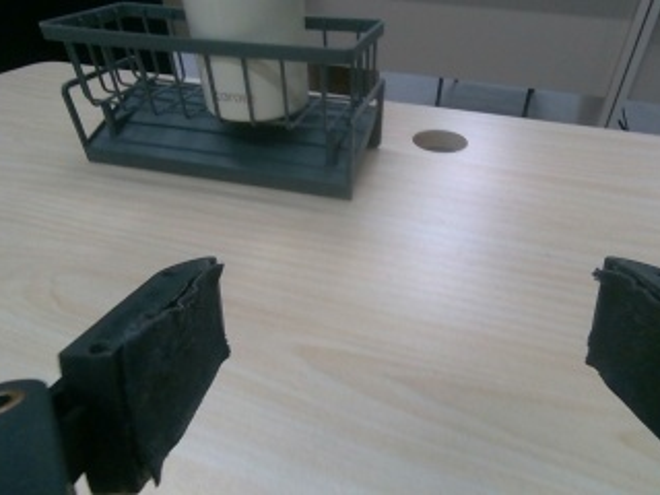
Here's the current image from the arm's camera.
(1) Let me know whether the spot at pixel (128, 318) is farther from the camera than 35 millimetres.
Options: Yes | No
Solution: Yes
(2) Let me know whether the basket seen at (196, 145) is farther from the camera than 500 millimetres.
Options: No | Yes
Solution: No
(3) Let me know whether the spot at pixel (310, 223) is farther from the camera than 430 millimetres.
Options: No | Yes
Solution: No
(4) Let me know whether the spot at pixel (89, 209) is farther from the camera than 200 millimetres.
Options: Yes | No
Solution: Yes
